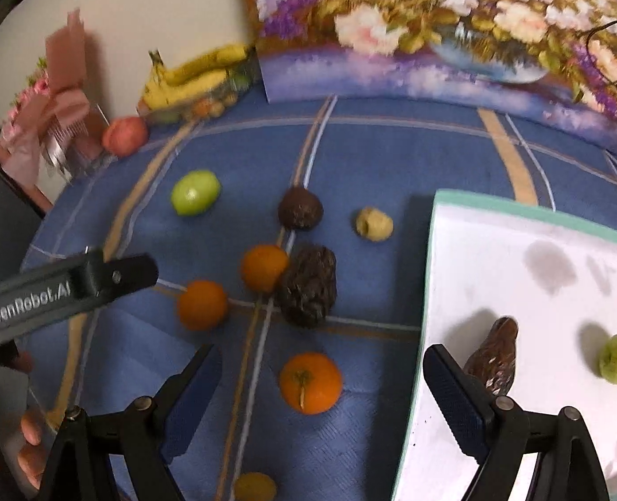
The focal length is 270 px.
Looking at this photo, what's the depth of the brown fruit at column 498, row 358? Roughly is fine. Roughly 11 centimeters from the viewpoint.
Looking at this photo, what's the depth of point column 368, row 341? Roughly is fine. Roughly 16 centimeters from the viewpoint.
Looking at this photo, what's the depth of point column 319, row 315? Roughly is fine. Roughly 16 centimeters from the viewpoint.
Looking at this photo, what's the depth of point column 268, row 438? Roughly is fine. Roughly 14 centimeters from the viewpoint.
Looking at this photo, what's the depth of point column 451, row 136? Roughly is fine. Roughly 24 centimeters from the viewpoint.
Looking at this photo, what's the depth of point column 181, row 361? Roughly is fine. Roughly 17 centimeters from the viewpoint.
